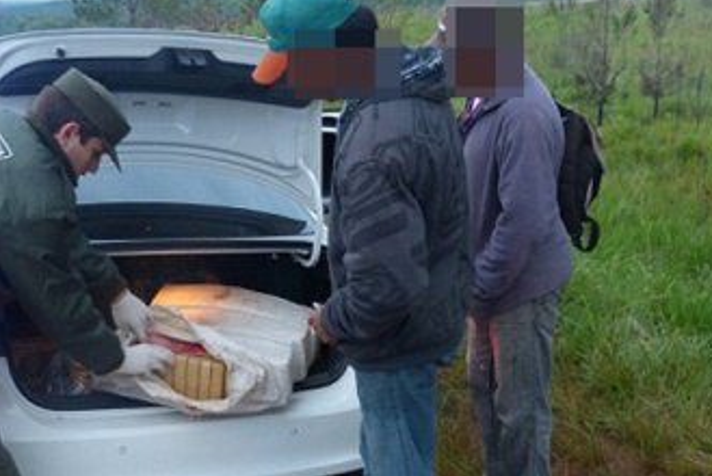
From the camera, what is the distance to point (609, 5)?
35.8 feet

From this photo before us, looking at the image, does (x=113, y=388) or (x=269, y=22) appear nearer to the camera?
(x=269, y=22)

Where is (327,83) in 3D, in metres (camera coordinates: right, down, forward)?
(-0.07, -0.37, 2.39)

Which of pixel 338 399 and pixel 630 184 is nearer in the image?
pixel 338 399

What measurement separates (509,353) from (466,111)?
77 cm

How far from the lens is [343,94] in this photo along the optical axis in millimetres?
2414

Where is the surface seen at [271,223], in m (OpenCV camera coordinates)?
(-0.31, -0.05, 3.66)

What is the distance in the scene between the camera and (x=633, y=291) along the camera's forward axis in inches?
211

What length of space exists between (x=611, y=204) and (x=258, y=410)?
5.11 metres

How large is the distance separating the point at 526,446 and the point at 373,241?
1.20 meters

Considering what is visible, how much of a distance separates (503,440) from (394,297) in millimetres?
1113

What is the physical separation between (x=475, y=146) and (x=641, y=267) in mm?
3125

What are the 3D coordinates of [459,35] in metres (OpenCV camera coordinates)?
(0.28, -0.55, 2.74)

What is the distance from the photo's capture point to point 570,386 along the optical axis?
443cm

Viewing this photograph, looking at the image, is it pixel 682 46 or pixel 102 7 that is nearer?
pixel 682 46

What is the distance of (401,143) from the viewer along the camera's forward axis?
2.35 metres

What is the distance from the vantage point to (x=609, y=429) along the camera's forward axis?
13.3ft

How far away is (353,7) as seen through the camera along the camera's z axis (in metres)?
2.36

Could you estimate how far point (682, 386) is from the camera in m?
4.24

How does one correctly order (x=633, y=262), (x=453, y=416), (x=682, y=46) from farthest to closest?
1. (x=682, y=46)
2. (x=633, y=262)
3. (x=453, y=416)

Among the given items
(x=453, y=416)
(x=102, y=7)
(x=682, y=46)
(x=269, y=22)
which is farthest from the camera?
(x=102, y=7)

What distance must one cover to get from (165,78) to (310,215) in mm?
744

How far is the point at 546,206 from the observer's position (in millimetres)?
2967
